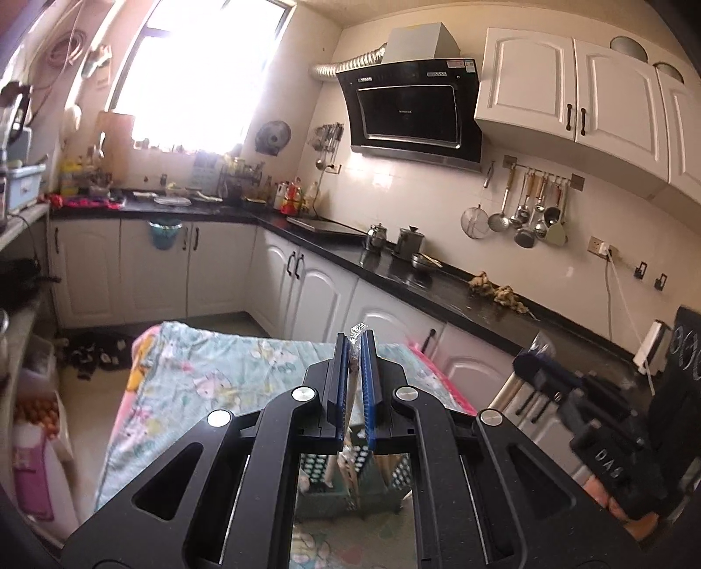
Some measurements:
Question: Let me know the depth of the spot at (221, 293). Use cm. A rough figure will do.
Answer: 152 centimetres from the camera.

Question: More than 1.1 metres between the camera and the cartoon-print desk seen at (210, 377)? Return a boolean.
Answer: False

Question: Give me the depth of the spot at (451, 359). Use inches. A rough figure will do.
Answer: Depth: 32 inches.

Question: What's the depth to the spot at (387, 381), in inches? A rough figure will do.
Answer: It's 3 inches away.

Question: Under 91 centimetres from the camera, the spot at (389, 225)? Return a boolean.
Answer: False

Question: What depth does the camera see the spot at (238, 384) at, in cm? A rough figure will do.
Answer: 50 centimetres.

